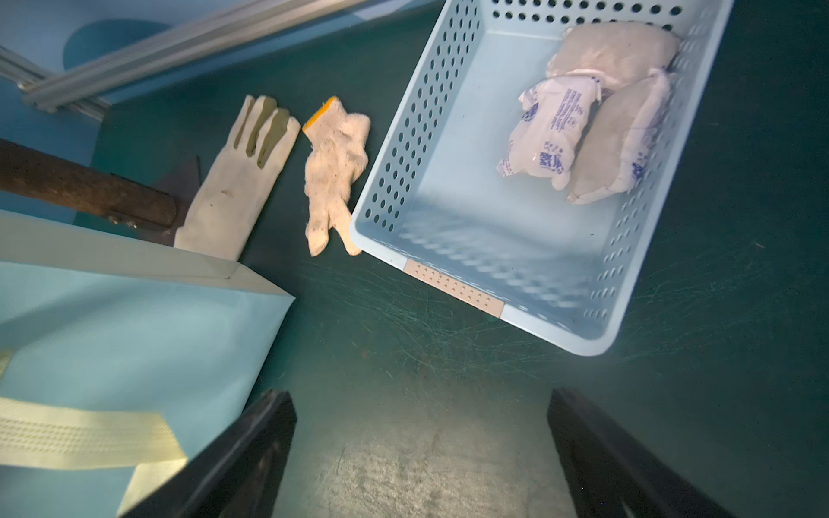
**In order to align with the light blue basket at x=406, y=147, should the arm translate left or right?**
That's left.

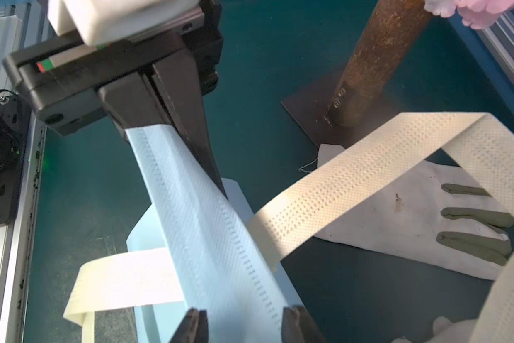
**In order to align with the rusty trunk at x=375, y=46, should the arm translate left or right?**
That's right.

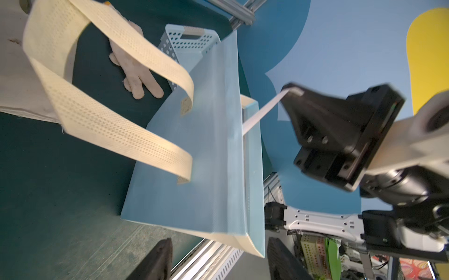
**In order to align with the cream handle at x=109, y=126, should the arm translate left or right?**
That's left.

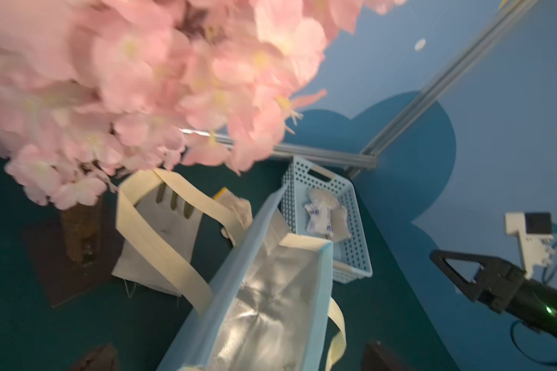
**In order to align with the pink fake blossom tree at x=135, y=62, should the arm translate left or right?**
That's left.

